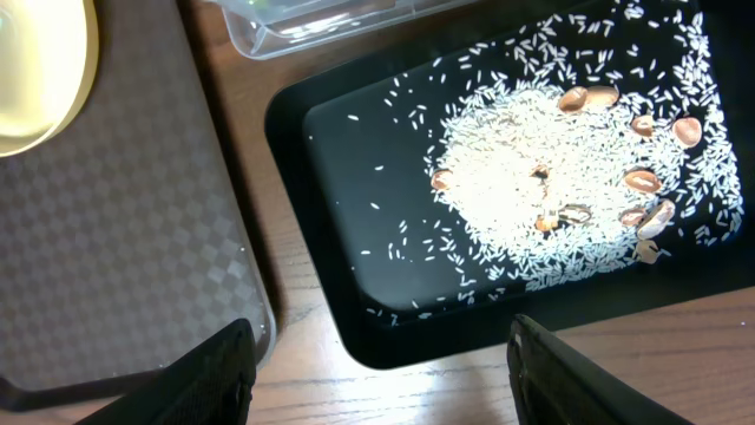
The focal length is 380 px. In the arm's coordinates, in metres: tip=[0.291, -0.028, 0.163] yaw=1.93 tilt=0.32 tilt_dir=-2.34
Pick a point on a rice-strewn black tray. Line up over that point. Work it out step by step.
Rice-strewn black tray: pixel (349, 165)
Going straight down, the gripper lands at: (410, 226)
Gap right in the image ≈ -0.042 m
Gap up in the image ≈ 0.041 m
Image right, in the arm's axes = (cos(yaw), sin(yaw)) = (cos(1.93), sin(1.93)) = (-0.352, 0.936)
Image up, in the arm's axes = (-sin(yaw), cos(yaw)) = (-0.936, -0.352)
Move = gap right × image right + gap up × image up = -0.042 × (-0.352, 0.936) + 0.041 × (-0.936, -0.352) = (-0.024, -0.054) m
Target = tip + move = (0.291, -0.028) + (-0.024, -0.054) = (0.267, -0.082) m
Distance to move = √((-0.024)² + (-0.054)²) = 0.059 m
Lined up before the move (within 0.02 m)? 0.059 ≥ 0.02, so no
